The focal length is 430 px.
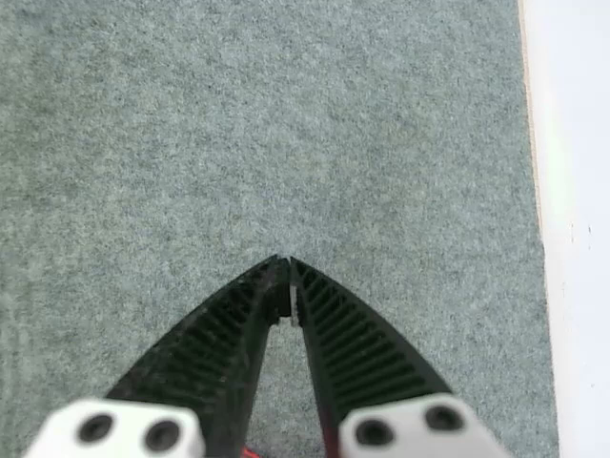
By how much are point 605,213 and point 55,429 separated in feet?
1.54

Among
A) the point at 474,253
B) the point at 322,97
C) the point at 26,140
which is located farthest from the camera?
the point at 474,253

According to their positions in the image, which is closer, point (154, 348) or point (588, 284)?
point (154, 348)

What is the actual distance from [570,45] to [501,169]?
6.07 inches

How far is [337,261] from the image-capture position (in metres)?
0.31

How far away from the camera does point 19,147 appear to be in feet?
0.77

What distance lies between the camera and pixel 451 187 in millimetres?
360

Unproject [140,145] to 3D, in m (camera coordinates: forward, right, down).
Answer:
(0.261, -0.096, -0.047)

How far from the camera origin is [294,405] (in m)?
0.28

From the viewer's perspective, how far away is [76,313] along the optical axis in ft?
0.78

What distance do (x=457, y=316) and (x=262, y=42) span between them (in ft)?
0.84

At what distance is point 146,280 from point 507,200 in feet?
1.01

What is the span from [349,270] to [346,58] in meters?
0.16

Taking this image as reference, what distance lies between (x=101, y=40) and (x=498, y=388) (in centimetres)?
38.3

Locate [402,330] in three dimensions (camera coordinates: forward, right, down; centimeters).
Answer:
(32.3, 7.6, 8.0)

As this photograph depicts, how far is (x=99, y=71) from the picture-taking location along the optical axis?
0.845ft

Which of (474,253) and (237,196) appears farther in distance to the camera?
(474,253)

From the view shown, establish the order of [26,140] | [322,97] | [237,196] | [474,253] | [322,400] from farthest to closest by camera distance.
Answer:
[474,253] → [322,97] → [237,196] → [26,140] → [322,400]

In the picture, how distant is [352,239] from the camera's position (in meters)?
0.31

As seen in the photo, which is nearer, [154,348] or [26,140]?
[154,348]

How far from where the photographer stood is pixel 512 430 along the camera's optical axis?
0.35 m

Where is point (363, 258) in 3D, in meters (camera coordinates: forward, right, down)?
(0.315, 0.046, 0.026)

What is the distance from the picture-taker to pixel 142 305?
0.25 meters
